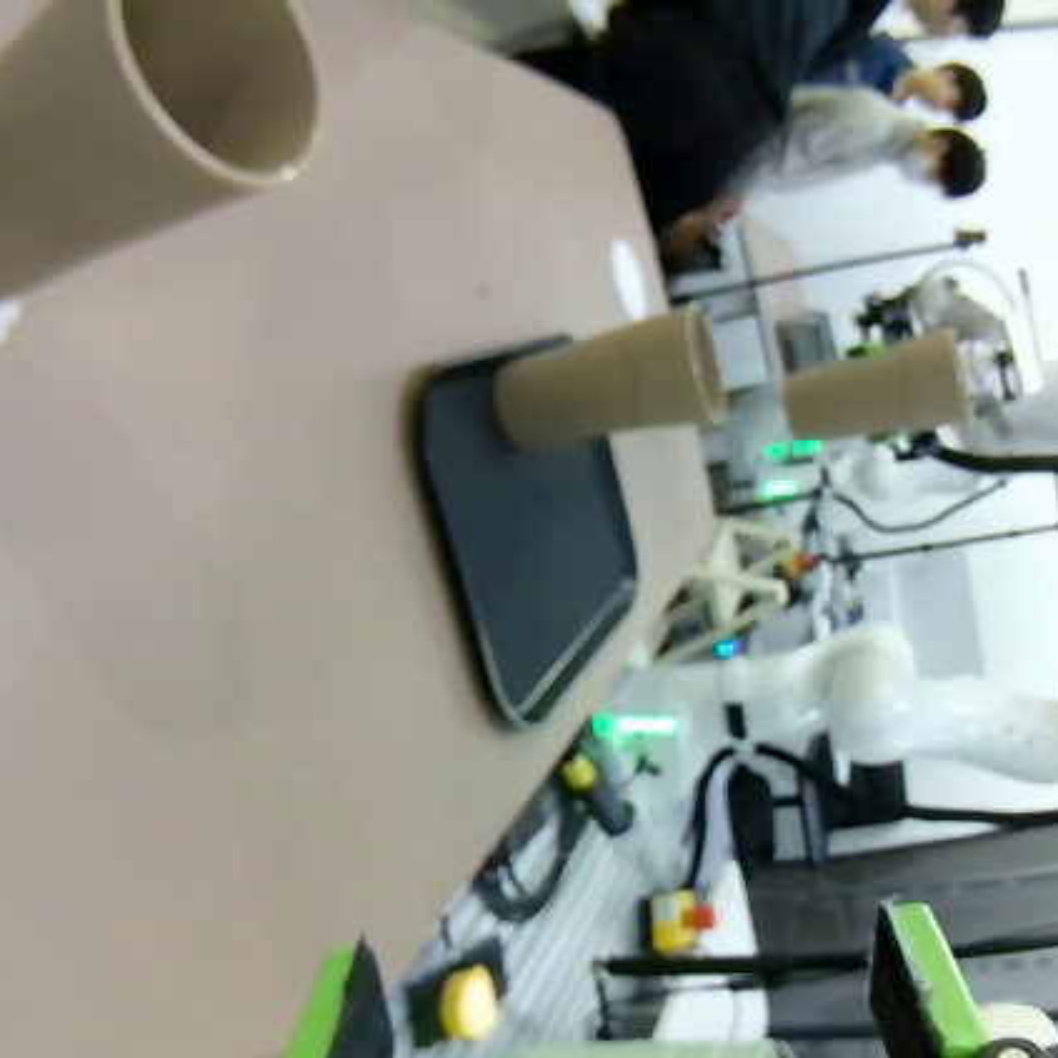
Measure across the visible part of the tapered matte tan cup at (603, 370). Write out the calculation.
Real size ≈ 6.8 cm
Edge pixels: (596, 338), (618, 431)
Apparent size = sqrt((618 - 596)^2 + (431 - 338)^2) = 96 px
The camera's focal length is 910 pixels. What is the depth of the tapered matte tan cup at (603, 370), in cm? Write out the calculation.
Depth = focal length * real size / apparent size = 910 * 6.8 / 96 = 64.5 cm
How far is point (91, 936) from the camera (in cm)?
30.5
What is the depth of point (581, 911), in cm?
105.6
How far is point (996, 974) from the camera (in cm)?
333.9
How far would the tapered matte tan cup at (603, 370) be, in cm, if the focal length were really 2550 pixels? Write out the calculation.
Depth = focal length * real size / apparent size = 2550 * 6.8 / 96 = 180.6 cm
